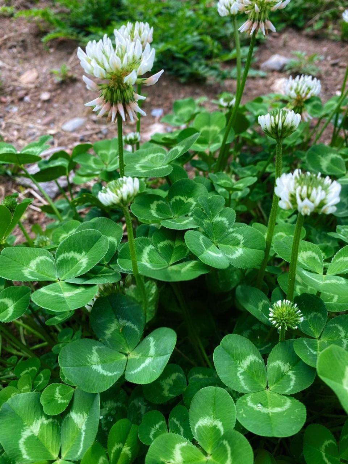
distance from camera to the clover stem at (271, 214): 0.17 meters
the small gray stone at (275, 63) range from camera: 0.38 meters
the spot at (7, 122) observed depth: 0.35 meters
